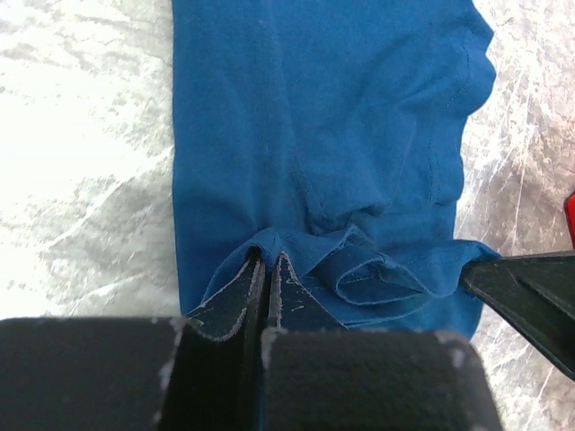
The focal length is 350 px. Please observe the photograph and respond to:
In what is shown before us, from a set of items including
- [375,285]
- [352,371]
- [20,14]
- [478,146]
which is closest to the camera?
[352,371]

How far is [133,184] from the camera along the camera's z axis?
0.537ft

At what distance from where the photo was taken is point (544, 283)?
0.19 meters

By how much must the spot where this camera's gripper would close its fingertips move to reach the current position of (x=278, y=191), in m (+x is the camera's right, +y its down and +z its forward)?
(0.002, -0.031, 0.034)

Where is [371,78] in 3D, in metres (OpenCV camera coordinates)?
(0.052, -0.084, 0.212)

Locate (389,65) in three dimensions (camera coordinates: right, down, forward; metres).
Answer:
(0.064, -0.094, 0.216)

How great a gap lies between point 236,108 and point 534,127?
0.29 metres

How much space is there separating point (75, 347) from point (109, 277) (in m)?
0.14

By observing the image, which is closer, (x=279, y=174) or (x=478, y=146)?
(x=279, y=174)

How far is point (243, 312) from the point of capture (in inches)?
3.27

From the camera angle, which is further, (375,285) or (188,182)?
(375,285)

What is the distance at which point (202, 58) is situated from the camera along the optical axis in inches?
6.57

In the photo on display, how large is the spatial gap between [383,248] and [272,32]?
0.14 meters

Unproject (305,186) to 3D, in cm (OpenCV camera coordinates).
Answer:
(1.0, -1.7, 19.2)

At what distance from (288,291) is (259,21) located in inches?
5.71

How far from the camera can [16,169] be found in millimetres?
143

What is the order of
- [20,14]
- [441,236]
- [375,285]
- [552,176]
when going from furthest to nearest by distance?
[552,176]
[441,236]
[375,285]
[20,14]

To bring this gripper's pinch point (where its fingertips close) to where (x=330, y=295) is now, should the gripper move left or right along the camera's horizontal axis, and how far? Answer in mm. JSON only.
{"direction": "right", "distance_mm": 29}

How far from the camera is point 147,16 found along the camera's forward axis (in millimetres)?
162

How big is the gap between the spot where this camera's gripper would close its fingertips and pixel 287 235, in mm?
25

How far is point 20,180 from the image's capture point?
0.471 ft

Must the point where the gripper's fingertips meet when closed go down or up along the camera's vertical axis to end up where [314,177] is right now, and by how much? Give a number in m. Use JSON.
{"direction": "up", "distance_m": 0.040}

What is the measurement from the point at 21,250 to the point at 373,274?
0.545ft

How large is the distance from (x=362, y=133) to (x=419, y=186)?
0.06m

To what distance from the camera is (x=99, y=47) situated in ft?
0.51

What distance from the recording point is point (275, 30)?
0.601 feet

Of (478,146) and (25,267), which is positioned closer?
(25,267)
